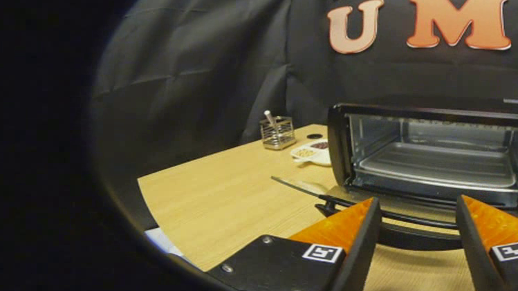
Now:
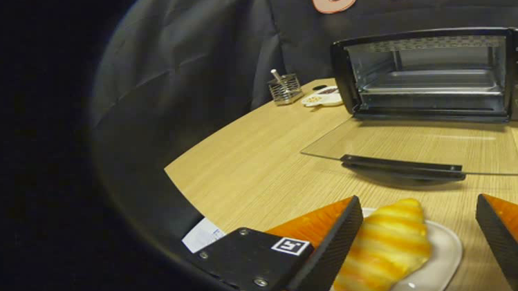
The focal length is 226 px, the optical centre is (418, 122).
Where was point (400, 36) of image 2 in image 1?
[414, 115]
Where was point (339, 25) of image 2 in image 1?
[351, 69]
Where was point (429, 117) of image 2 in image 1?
[431, 206]
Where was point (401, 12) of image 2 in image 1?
[417, 65]
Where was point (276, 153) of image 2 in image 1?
[251, 211]
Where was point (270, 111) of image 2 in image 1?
[256, 153]
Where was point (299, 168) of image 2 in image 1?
hidden
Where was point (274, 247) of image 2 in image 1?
on the gripper
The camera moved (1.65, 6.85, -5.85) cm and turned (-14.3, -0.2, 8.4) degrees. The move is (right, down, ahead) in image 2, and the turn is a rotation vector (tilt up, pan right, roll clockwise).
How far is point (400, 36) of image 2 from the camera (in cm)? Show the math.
In image 1: (414, 115)
Lens distortion: too large to triangulate
Estimated depth ≈ 32.3 cm
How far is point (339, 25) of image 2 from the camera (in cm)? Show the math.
In image 1: (351, 69)
Lens distortion: too large to triangulate
Estimated depth ≈ 92.0 cm
